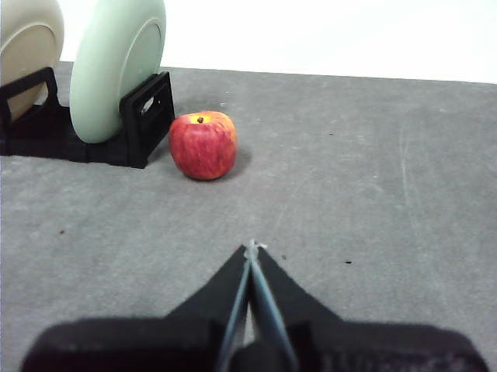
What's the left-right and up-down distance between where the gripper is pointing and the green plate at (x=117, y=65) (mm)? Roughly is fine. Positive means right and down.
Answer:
[-129, -58]
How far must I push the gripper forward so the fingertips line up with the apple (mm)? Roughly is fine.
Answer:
221
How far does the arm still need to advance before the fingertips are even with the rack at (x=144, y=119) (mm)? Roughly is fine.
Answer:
282
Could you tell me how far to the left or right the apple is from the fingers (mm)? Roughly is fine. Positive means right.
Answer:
-50
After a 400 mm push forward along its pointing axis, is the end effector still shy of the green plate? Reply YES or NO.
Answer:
NO
